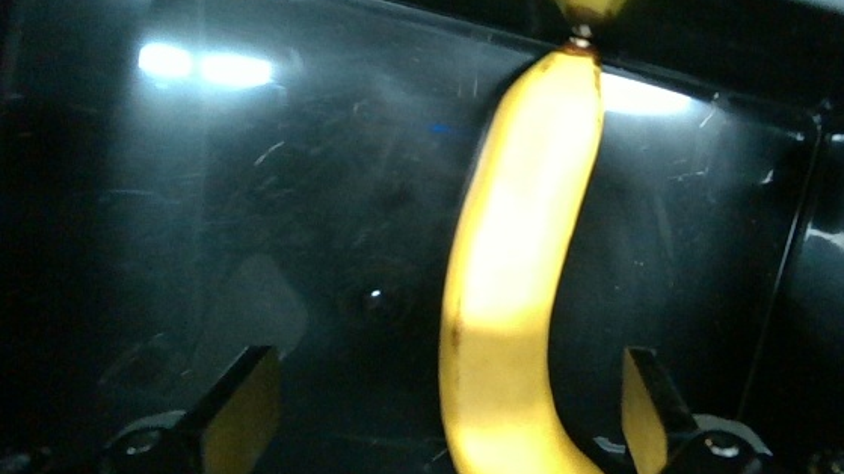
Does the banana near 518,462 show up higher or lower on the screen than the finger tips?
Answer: Lower.
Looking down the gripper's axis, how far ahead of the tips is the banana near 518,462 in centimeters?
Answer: About 2cm.
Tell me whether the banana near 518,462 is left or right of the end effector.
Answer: Right.
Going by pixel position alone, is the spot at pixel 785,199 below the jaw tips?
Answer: No.
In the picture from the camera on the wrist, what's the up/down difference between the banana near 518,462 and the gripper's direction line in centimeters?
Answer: 4cm down.
